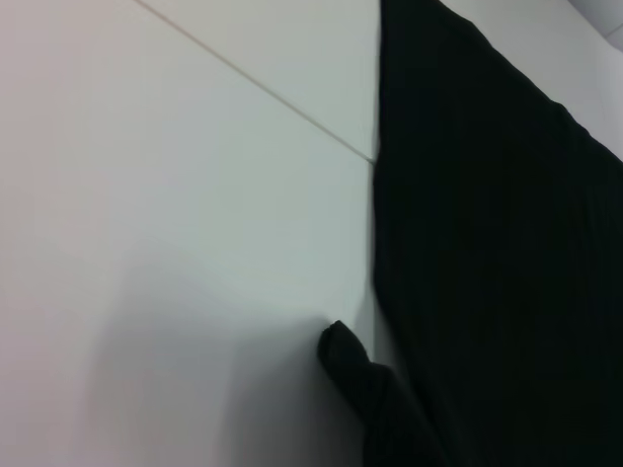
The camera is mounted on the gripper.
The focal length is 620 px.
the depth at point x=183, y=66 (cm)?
31.0 cm
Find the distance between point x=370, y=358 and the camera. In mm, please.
304 mm
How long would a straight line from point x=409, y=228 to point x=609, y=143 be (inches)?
16.9 in
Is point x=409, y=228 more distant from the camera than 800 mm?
no
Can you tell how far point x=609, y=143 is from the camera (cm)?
69.2 cm
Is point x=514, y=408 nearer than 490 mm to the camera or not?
yes
